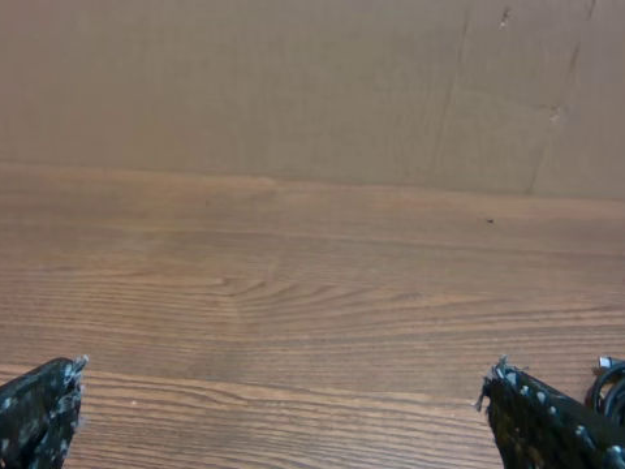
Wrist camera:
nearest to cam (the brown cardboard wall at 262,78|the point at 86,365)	The point at 86,365.
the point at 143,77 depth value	561 mm.
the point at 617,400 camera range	303 mm.
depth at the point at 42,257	412 mm.
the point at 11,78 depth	564 mm.
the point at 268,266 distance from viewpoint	425 mm.
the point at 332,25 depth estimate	528 mm.
